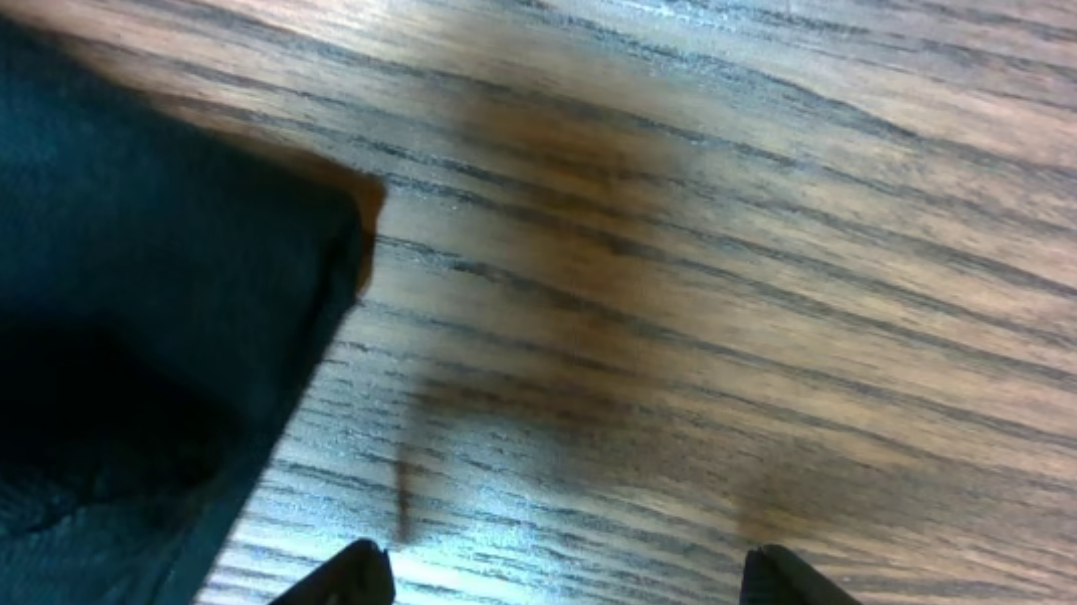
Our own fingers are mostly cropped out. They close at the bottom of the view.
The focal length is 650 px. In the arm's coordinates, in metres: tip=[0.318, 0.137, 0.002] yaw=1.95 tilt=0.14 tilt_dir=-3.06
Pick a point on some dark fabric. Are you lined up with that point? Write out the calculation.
Dark fabric: at (143, 262)
Spot straight below the gripper: (561, 533)
Gap right in the picture ≈ -0.057 m
Gap up in the picture ≈ 0.045 m
Picture right, in the arm's axes = (cos(yaw), sin(yaw)) = (cos(1.95), sin(1.95)) = (-0.370, 0.929)
Picture up, in the arm's axes = (-sin(yaw), cos(yaw)) = (-0.929, -0.370)
Move = gap right · picture right + gap up · picture up = -0.057 · (-0.370, 0.929) + 0.045 · (-0.929, -0.370) = (-0.021, -0.070) m
Goal = tip + move = (0.318, 0.137) + (-0.021, -0.070) = (0.297, 0.067) m
Length of the move = √((-0.021)² + (-0.070)²) = 0.073 m
Lined up (within 0.02 m)? 0.073 ≥ 0.02, so no
